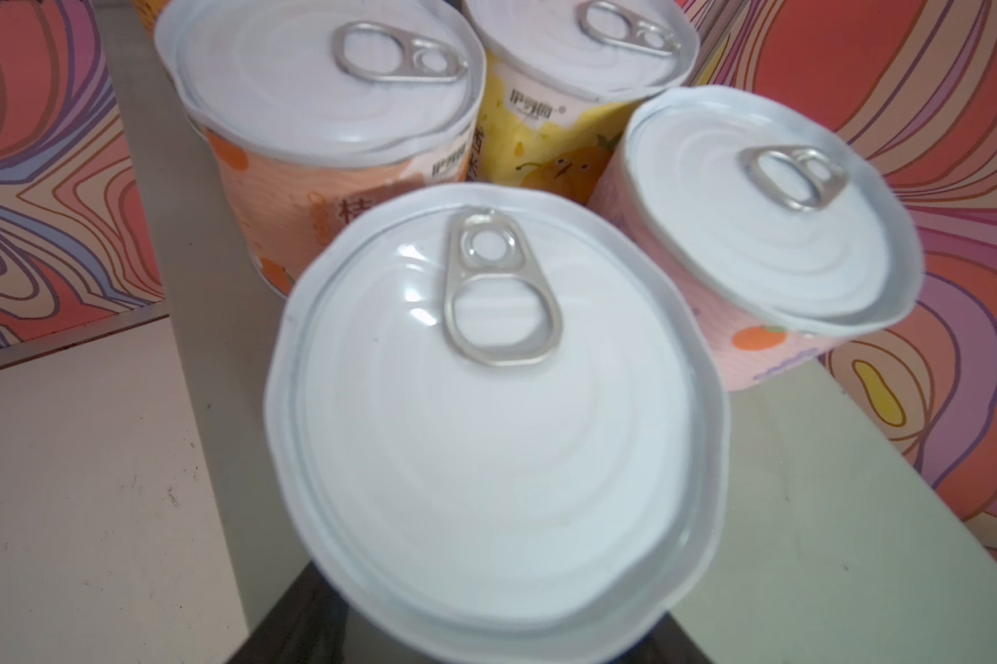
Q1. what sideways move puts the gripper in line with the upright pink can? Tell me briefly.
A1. From here, 0.006 m to the right.

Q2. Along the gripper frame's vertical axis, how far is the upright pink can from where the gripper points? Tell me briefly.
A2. The upright pink can is 0.048 m up.

